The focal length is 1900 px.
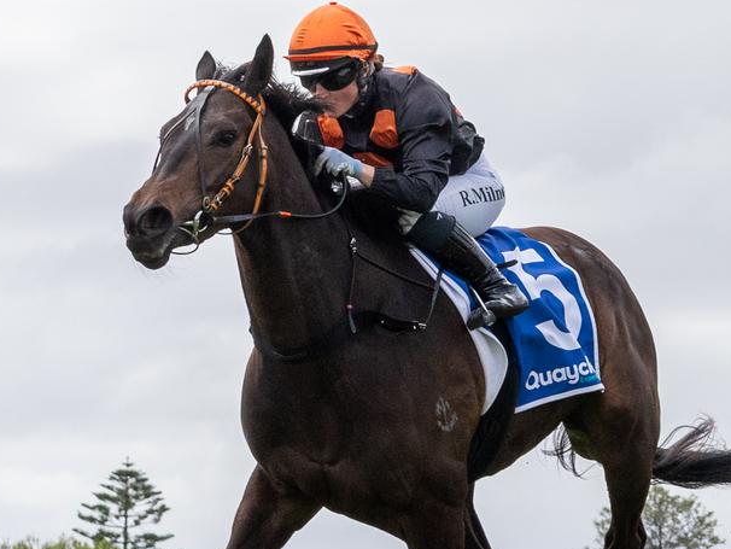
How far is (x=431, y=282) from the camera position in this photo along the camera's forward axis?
951 cm

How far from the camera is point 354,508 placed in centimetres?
902

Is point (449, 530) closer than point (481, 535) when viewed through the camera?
Yes

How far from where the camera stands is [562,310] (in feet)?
34.2

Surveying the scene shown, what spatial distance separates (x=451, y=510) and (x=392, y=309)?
3.31 ft

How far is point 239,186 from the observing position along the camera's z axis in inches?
337

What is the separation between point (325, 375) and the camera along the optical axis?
894 cm

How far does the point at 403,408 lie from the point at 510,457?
59.7 inches

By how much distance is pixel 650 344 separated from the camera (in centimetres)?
1142

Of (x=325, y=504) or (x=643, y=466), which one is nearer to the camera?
(x=325, y=504)

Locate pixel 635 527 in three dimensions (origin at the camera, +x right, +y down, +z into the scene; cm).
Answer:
(161, 152, 1140)

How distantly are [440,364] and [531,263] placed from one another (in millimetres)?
1367

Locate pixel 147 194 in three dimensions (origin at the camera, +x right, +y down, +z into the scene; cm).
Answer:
(-93, -34, 812)

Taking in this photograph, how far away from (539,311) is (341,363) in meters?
1.63

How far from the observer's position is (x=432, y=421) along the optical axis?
29.8 feet

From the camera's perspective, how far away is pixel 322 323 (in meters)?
8.97

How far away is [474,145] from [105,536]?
3624cm

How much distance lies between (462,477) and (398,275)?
103cm

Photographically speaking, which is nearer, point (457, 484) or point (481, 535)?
point (457, 484)

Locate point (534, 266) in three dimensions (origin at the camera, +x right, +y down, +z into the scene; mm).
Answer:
(930, -46, 10450)

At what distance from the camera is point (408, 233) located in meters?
9.44
